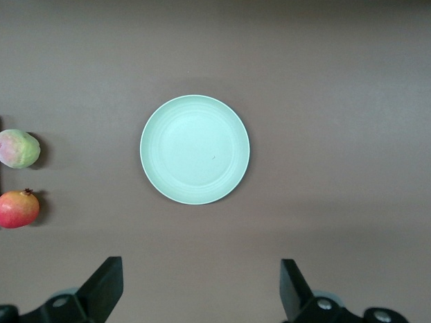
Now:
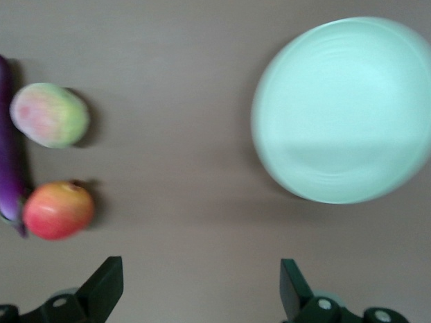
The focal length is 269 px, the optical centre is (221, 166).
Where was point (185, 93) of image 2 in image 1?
[102, 135]
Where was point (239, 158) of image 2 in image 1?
[136, 176]
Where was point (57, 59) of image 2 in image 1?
[24, 115]
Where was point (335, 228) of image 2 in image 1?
[201, 223]
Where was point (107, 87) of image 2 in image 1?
[54, 132]
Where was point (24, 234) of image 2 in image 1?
out of view
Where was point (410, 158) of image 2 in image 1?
[240, 175]
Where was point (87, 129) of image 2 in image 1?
[38, 157]
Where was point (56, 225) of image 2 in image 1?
[11, 216]
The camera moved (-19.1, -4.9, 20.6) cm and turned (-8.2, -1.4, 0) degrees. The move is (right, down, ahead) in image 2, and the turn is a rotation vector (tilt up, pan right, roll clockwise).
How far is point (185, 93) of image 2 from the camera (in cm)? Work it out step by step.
In image 1: (102, 135)
Lens distortion: small
Corrected for the turn = (102, 135) rotated by (8.2, 1.4, 0) degrees = (107, 96)
Shift in x = 107 − 185 = -78 px
Pixels from centre = 107 − 221 = -114 px
Depth = (focal length × move right − pixels from centre × move ahead) / shift = (269 × (-19.1) − (-114) × 20.6) / (-78) = (-5137.9 − (-2348.4)) / (-78) = -2789.5 / (-78) = 35.8 cm
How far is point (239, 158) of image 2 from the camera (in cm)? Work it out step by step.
In image 1: (136, 176)
Lens distortion: small
Corrected for the turn = (136, 176) rotated by (8.2, 1.4, 0) degrees = (143, 137)
Shift in x = 143 − 239 = -96 px
Pixels from centre = 143 − 221 = -78 px
Depth = (focal length × move right − pixels from centre × move ahead) / shift = (269 × (-19.1) − (-78) × 20.6) / (-96) = (-5137.9 − (-1606.8)) / (-96) = -3531.1 / (-96) = 36.8 cm
